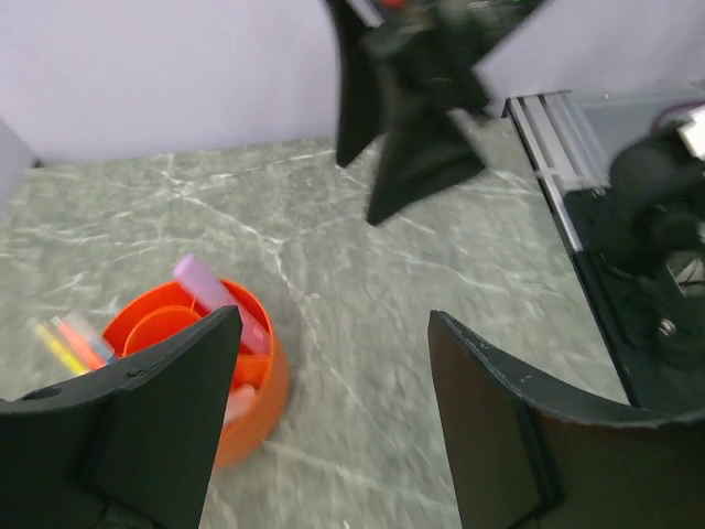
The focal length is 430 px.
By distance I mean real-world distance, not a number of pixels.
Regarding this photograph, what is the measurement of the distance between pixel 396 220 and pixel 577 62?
0.349 meters

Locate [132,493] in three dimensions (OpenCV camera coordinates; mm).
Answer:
(-40, 42, 79)

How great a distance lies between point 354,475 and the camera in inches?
14.40

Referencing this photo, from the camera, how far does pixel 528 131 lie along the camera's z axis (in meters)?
0.582

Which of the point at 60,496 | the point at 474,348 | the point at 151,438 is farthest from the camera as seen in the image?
the point at 474,348

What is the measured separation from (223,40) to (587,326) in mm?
526

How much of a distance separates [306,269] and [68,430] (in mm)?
427

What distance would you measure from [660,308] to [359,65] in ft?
1.210

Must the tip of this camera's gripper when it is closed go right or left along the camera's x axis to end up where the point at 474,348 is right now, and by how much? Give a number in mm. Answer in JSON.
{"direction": "right", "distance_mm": 36}

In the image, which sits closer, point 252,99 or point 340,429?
point 340,429

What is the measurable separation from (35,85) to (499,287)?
0.635 m

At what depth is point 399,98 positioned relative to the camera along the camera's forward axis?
20.3 cm

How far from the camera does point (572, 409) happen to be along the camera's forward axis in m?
0.067

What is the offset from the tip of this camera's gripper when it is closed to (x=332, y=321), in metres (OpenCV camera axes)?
(-0.014, 0.038, 0.299)

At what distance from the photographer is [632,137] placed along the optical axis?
1.837 feet

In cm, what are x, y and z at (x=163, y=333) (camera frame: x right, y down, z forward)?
(-15.0, 5.3, 34.3)

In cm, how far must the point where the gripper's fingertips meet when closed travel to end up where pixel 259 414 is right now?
22.3

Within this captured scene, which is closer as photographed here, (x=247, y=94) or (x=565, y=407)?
(x=565, y=407)

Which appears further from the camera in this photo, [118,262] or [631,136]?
[631,136]

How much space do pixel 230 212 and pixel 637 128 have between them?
21.51 inches

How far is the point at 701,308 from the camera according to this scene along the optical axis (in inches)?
16.34

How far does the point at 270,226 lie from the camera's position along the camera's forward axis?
0.527m

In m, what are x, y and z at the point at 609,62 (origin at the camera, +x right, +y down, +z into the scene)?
(0.356, -0.283, 0.588)

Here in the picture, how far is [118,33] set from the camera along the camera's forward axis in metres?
0.512

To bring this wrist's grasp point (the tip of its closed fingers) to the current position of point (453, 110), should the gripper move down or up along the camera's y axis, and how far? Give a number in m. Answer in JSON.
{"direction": "up", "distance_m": 0.096}

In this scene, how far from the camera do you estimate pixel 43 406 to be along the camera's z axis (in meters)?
0.065

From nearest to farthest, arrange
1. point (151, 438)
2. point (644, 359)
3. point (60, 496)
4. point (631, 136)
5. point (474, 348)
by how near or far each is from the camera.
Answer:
point (60, 496), point (151, 438), point (474, 348), point (644, 359), point (631, 136)
